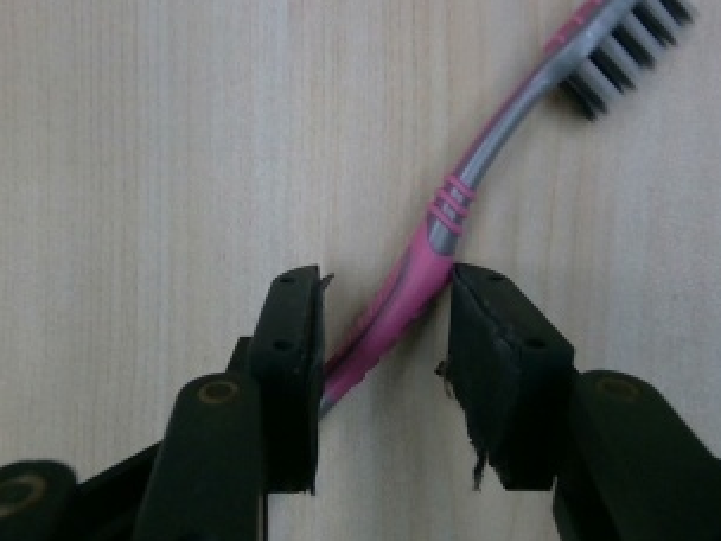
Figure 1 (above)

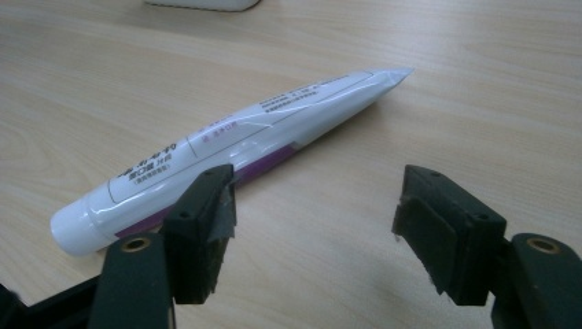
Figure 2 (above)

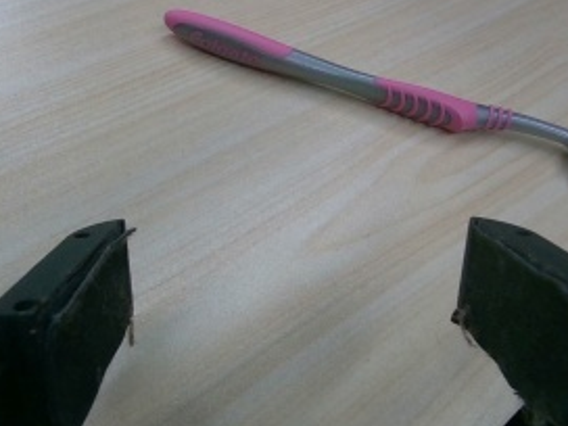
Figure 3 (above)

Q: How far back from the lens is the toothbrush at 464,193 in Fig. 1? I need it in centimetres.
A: 10.6 cm
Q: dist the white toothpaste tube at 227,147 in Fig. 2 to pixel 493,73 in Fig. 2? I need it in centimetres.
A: 16.7 cm
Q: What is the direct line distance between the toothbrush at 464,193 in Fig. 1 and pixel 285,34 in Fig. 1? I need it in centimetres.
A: 5.3 cm
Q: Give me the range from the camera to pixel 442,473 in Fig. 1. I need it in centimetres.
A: 11.1 cm
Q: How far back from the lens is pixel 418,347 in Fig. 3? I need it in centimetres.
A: 14.7 cm
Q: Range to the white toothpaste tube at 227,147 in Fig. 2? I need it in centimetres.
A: 15.5 cm
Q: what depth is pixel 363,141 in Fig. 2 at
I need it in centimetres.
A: 17.1 cm
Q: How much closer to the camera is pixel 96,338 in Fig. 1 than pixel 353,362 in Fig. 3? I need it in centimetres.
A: 2.1 cm
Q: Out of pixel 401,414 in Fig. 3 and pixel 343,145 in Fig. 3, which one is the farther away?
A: pixel 343,145 in Fig. 3
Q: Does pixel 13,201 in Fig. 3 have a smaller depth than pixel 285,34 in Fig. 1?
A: no
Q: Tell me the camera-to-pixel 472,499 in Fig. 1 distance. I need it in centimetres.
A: 11.0 cm
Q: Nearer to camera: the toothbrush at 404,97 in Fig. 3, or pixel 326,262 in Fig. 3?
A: pixel 326,262 in Fig. 3
